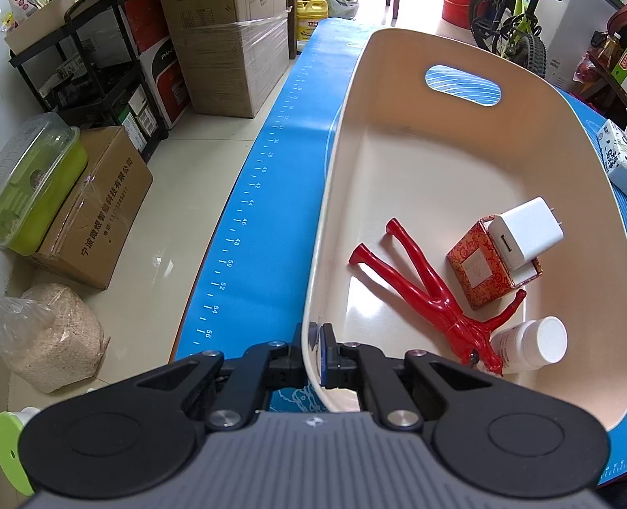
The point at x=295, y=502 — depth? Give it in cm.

about 3.6 centimetres

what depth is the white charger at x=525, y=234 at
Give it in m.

about 0.155 metres

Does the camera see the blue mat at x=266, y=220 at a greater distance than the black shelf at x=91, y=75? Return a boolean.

false

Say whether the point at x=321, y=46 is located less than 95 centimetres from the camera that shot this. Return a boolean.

true

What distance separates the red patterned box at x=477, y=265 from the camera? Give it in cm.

about 19.5 centimetres

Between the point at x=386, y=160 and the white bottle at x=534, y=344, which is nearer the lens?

the white bottle at x=534, y=344

